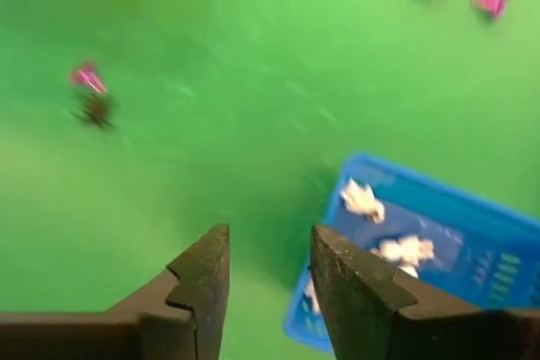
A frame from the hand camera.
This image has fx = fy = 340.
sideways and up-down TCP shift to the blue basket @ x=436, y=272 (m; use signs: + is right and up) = [0.124, -0.088]
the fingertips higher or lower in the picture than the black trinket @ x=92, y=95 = lower
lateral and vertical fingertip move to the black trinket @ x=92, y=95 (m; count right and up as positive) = [-0.126, 0.030]
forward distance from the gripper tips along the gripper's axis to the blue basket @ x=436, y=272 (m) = 0.110
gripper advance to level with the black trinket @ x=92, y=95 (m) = 0.165
